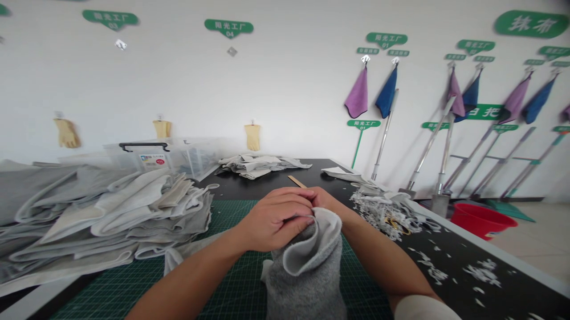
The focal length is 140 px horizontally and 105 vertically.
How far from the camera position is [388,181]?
5.056ft

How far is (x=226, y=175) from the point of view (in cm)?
95.9

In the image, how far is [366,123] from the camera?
1288mm

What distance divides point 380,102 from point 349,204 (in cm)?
120.4

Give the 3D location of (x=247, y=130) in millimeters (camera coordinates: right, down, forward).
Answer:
(-313, -342, 1243)

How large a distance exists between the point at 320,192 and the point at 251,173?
656 millimetres

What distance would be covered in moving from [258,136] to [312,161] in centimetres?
57.6

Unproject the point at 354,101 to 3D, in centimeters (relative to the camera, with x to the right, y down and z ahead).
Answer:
(60.7, -63.8, 114.5)

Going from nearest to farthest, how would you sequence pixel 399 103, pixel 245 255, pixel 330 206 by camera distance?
pixel 330 206 < pixel 245 255 < pixel 399 103

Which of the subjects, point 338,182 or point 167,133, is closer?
point 338,182

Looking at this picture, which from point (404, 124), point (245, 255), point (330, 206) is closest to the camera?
point (330, 206)

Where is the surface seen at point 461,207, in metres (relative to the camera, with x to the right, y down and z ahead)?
(1.832, 0.663, 1.391)

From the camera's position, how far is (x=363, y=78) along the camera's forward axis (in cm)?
107.8

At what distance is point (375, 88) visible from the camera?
110.2 cm

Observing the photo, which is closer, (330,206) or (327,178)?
(330,206)

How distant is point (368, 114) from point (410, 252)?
1.28 m

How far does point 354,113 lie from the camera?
119.1 centimetres

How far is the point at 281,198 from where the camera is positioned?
195 millimetres

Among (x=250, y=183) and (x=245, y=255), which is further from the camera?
(x=250, y=183)

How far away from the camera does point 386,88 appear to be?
1.12 metres

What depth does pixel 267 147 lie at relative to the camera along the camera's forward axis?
49.72 inches

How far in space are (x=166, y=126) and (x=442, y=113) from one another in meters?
2.59

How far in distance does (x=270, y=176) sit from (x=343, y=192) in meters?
0.53
